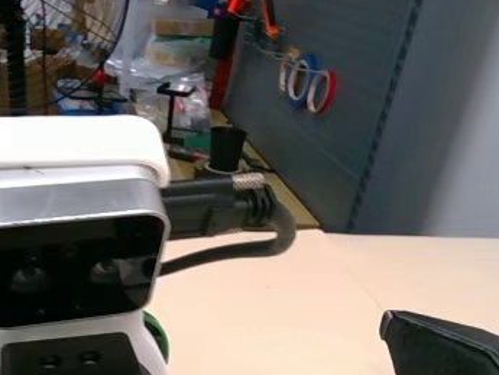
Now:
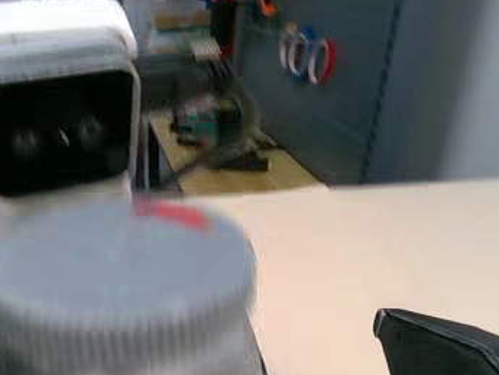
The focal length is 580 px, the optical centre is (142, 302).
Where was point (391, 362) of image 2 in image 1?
on the gripper
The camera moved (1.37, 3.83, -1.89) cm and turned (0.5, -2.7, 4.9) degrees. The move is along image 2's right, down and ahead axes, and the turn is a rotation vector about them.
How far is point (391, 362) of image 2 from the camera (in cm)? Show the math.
In image 1: it moves with the camera, so can't triangulate
Depth ≈ 9.7 cm
